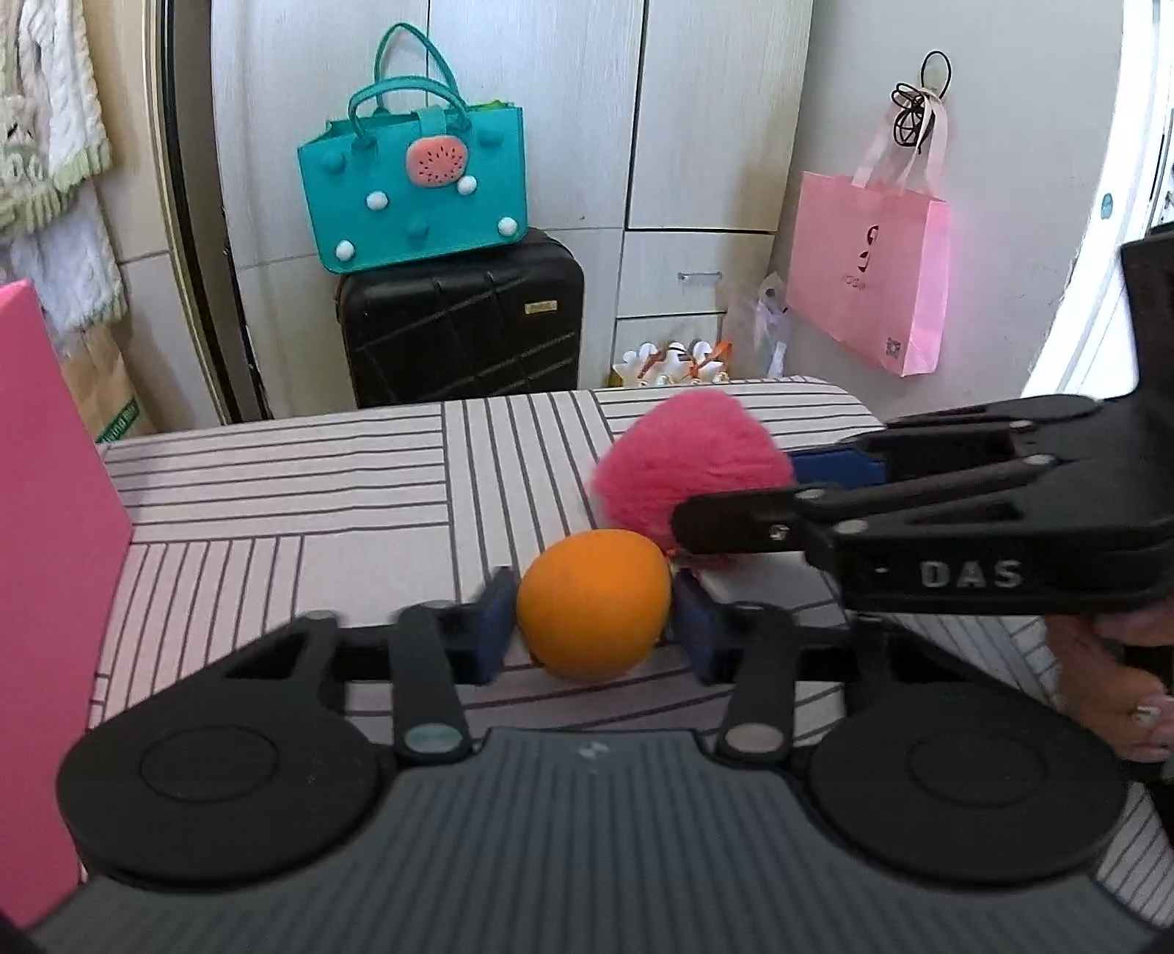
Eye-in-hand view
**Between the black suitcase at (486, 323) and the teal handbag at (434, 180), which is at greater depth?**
black suitcase

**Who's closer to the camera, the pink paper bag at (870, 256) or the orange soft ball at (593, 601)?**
orange soft ball

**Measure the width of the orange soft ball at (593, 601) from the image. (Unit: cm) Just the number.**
3.9

